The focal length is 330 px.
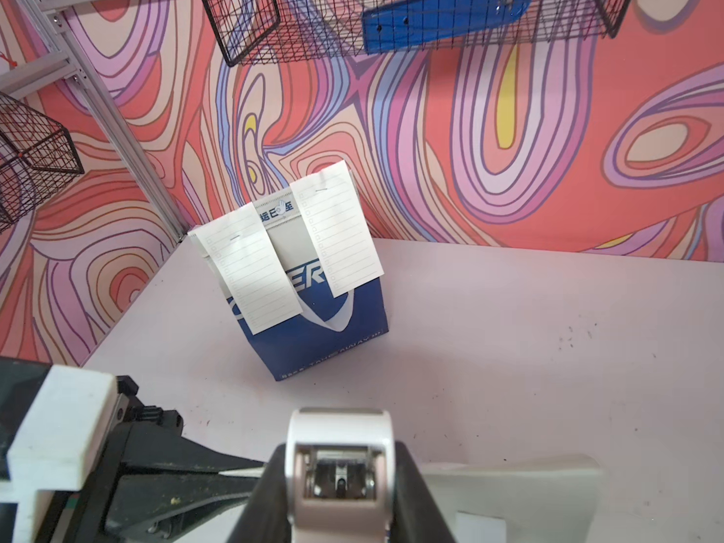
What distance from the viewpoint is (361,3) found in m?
0.45

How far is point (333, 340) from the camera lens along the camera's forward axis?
50.3 centimetres

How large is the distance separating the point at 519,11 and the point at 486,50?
0.522ft

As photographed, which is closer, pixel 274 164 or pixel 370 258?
pixel 370 258

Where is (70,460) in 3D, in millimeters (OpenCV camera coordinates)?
(-98, 59, 104)

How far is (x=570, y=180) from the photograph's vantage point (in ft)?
1.80

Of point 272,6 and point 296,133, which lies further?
point 296,133

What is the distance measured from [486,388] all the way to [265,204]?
380 mm

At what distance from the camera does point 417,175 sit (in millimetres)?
611

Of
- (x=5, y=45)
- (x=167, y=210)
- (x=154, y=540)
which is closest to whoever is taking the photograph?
(x=154, y=540)

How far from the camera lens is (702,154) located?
0.48 metres

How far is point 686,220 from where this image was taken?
54.3 cm

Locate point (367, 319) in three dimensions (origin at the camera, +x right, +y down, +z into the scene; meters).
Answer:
(0.005, 0.069, 0.505)

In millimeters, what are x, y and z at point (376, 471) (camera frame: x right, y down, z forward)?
(3, 42, 73)

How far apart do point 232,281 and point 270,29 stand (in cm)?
31.5

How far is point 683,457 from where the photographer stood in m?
0.40

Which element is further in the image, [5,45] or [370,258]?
[5,45]

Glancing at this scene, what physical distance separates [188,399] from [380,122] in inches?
21.05

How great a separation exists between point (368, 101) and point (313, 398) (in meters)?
0.45

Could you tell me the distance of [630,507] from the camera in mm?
372

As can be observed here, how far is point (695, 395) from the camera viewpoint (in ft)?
1.43

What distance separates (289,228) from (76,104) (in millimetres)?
557

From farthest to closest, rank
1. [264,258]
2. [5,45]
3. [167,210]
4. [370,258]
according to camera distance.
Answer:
[167,210]
[5,45]
[370,258]
[264,258]
